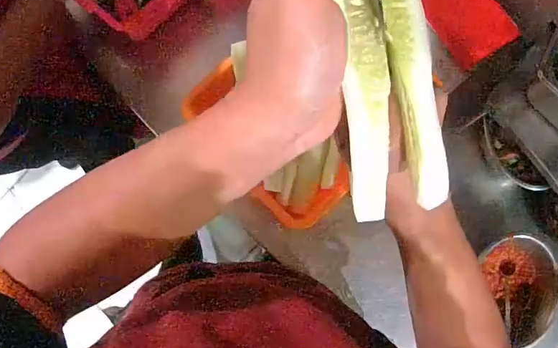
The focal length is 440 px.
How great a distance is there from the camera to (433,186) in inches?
10.17

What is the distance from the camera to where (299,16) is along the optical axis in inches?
7.44

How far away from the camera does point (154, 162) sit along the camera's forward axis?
0.242 metres

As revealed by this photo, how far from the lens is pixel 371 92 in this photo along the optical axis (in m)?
0.237

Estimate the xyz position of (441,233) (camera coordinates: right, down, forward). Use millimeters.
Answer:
(127, 45, 328)

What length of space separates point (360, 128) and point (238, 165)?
0.238ft

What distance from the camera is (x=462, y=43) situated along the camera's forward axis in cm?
65.9

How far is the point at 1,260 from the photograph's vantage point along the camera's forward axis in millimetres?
265

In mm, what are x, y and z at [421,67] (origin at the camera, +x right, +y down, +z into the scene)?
(81, -60, 235)

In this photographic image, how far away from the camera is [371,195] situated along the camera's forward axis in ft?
0.880

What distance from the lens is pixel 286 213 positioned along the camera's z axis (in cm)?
57.0

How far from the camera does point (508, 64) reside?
657 mm

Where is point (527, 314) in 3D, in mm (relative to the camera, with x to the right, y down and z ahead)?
(391, 213, 587)
